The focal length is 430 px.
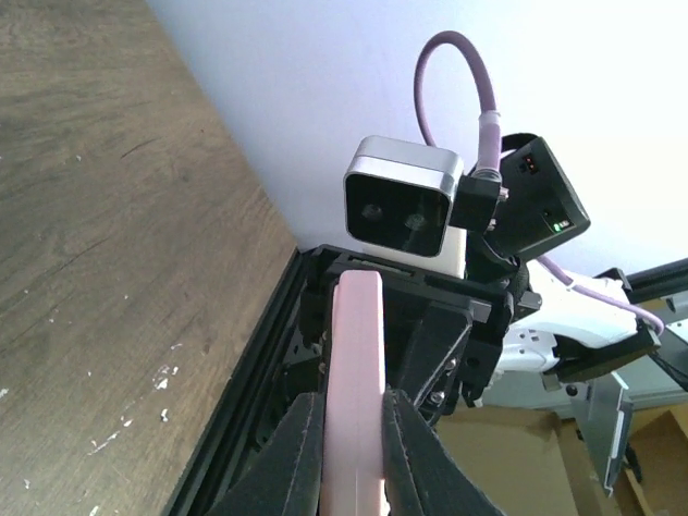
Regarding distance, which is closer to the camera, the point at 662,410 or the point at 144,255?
the point at 144,255

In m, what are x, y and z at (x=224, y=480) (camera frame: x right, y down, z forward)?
(-0.116, 0.217, 0.412)

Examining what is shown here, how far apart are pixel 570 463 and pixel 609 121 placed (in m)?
3.363

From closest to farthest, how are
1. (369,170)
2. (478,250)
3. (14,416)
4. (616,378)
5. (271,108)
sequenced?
(369,170)
(478,250)
(14,416)
(271,108)
(616,378)

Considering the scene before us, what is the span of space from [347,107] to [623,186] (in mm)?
450

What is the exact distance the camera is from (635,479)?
322.4cm

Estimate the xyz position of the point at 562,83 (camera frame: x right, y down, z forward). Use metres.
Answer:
(0.308, -0.246, 0.594)

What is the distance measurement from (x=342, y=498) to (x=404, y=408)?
0.020 metres

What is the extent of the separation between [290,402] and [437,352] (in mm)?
390

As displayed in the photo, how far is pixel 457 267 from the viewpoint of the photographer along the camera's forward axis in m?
0.207

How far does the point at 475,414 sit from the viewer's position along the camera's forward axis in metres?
3.521

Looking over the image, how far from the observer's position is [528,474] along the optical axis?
3111mm

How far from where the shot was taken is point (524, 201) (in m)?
0.232

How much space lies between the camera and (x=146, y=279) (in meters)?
0.417

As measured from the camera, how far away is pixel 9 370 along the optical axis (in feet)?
0.936

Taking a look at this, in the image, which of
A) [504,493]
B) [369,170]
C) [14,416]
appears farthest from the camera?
[504,493]

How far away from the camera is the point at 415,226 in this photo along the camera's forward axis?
0.171 metres

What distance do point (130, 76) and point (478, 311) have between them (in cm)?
49.6

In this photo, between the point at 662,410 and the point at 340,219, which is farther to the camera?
the point at 662,410

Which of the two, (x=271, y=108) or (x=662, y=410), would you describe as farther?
(x=662, y=410)

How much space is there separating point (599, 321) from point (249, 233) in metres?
0.445

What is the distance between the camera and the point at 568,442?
10.724 feet

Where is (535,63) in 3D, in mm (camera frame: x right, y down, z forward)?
(265, -270, 586)
